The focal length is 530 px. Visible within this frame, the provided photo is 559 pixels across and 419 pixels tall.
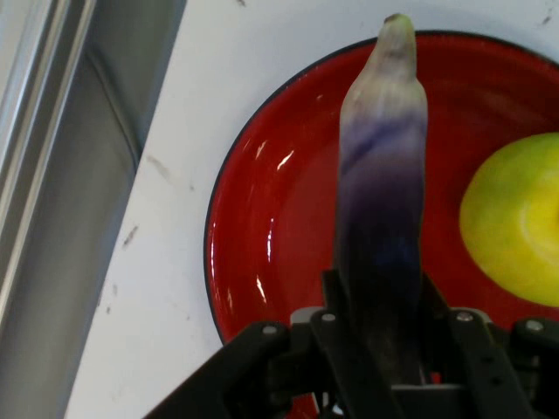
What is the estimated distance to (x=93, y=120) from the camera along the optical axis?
0.59m

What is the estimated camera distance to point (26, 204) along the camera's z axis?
1.469 ft

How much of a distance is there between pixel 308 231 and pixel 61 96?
10.24 inches

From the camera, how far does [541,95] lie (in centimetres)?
28.7

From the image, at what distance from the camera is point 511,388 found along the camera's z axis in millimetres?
98

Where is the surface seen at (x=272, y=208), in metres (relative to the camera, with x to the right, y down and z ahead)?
(-0.005, 0.000, 0.346)

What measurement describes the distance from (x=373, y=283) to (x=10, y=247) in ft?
1.25

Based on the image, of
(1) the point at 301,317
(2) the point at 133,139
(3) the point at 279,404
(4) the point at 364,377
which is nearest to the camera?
(4) the point at 364,377

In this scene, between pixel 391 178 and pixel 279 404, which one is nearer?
pixel 279 404

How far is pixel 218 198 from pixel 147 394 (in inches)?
5.91

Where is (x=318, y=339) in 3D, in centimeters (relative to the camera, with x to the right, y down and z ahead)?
(0.9, 3.0, 12.3)

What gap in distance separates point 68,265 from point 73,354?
0.419ft

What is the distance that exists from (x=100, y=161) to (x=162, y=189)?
0.900 feet

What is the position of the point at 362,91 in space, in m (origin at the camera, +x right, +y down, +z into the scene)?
(0.025, -0.036, 0.160)

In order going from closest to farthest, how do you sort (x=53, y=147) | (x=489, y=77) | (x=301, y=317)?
(x=301, y=317) < (x=489, y=77) < (x=53, y=147)

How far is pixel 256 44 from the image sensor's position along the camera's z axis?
361mm

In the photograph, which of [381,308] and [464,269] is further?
[464,269]

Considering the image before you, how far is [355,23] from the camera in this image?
341mm

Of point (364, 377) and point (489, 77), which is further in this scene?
point (489, 77)

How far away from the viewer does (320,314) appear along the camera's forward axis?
13.6cm

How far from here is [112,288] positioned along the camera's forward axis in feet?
1.25

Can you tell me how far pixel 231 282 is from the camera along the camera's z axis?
0.34m

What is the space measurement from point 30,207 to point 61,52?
132 millimetres
